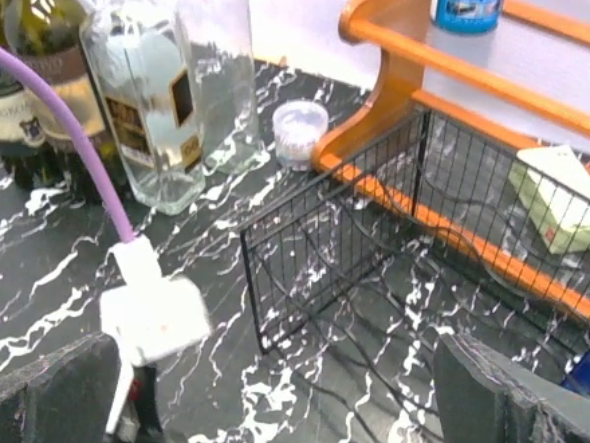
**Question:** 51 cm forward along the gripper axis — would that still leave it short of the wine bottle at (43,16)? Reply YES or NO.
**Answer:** NO

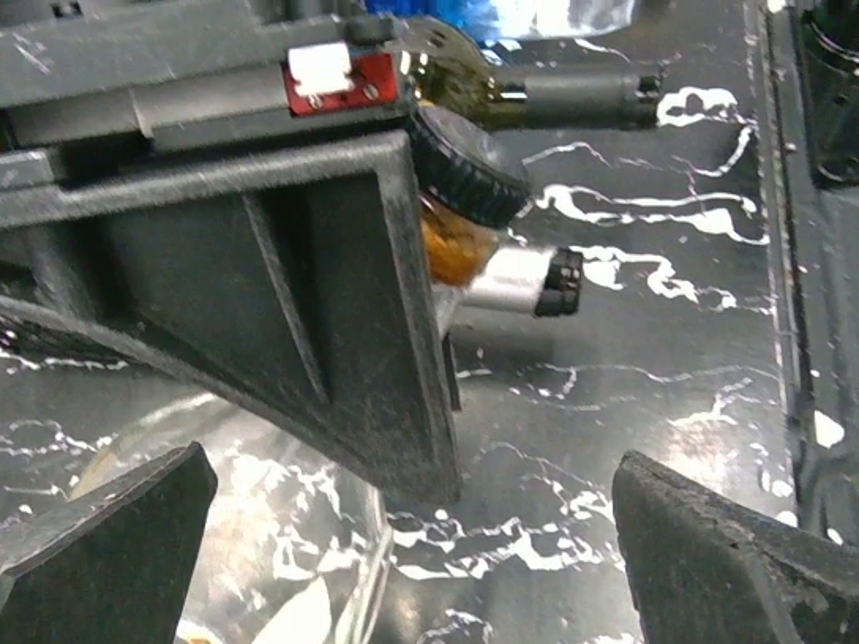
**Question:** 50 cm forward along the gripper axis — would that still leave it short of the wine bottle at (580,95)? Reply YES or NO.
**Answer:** NO

